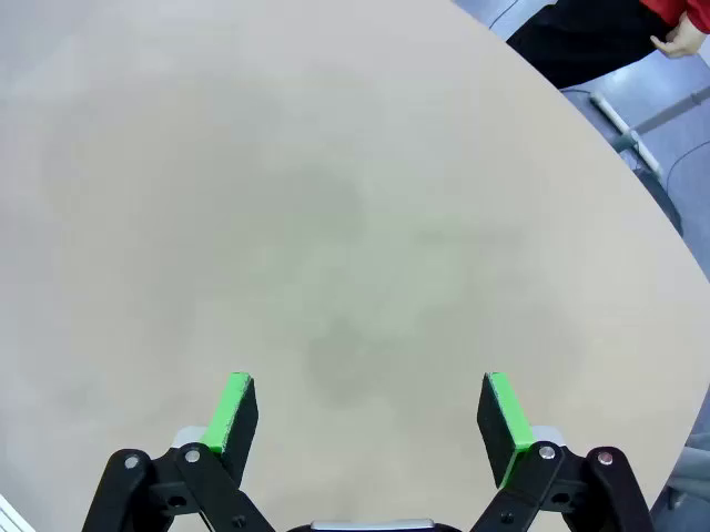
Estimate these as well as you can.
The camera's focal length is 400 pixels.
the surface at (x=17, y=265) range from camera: 22.5 centimeters
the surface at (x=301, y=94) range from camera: 27.8 centimeters
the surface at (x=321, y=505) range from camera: 24.6 centimeters
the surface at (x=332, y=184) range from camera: 27.4 centimeters
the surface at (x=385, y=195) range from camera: 28.0 centimeters
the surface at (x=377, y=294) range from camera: 27.0 centimeters
